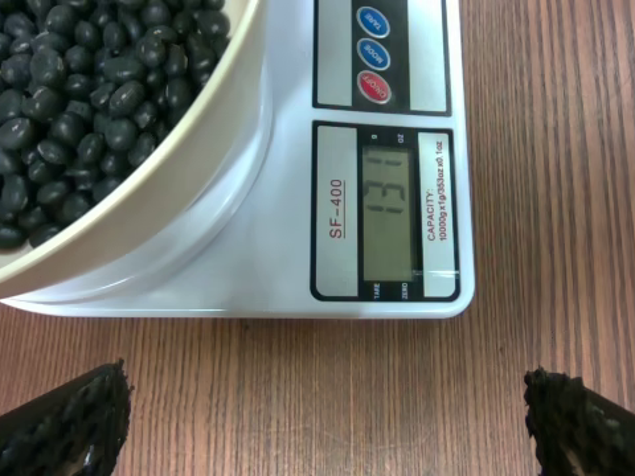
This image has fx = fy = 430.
farther one between the surface at (606, 209) and the surface at (327, 286): surface at (606, 209)
real distance the surface at (304, 405) to the surface at (550, 156) (inches): 5.8
farther of the surface at (550, 156) and the surface at (98, 209): surface at (550, 156)
